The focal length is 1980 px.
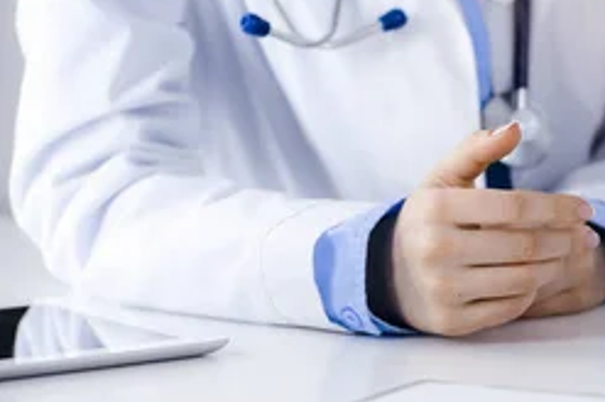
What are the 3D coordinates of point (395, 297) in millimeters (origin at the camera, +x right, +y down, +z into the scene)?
(60, 63, 1290)

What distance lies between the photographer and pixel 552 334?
1286mm

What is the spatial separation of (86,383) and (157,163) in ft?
1.26

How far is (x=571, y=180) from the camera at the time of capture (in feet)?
5.21

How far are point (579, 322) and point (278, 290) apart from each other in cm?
20

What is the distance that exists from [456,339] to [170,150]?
0.35 meters

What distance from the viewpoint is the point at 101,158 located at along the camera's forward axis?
4.93 ft

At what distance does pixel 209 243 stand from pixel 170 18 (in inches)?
10.3

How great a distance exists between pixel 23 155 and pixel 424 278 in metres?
0.41

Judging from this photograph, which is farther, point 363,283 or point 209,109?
point 209,109

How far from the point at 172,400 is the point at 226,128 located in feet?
1.95

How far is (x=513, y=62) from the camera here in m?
1.61

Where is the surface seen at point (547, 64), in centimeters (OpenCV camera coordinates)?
(20, -11, 164)

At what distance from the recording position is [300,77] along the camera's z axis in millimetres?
1591

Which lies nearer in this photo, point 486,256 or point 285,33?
point 486,256

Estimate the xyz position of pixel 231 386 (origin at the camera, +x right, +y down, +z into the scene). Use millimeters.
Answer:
(-41, 106, 1148)

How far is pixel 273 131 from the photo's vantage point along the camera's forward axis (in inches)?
64.8

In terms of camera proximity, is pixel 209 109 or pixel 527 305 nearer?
pixel 527 305

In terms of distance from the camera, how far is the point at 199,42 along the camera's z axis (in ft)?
5.40

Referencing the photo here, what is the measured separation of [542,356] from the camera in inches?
47.4

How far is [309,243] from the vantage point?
1.34 meters
